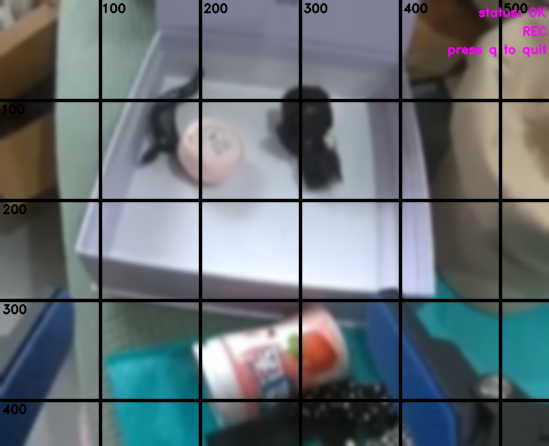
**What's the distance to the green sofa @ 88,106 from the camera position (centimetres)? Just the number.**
40.3

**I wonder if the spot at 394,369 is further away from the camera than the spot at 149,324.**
No.

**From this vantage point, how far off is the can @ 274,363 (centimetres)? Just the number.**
25.4

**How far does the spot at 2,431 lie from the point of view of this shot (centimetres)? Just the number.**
6.7

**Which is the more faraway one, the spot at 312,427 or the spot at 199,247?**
spot at 199,247

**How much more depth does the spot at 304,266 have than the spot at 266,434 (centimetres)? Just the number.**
6.0

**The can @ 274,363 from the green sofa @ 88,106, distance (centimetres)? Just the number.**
30.0

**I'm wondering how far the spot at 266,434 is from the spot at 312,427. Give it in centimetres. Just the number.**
3.0

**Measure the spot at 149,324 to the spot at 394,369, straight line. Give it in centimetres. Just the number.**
24.2

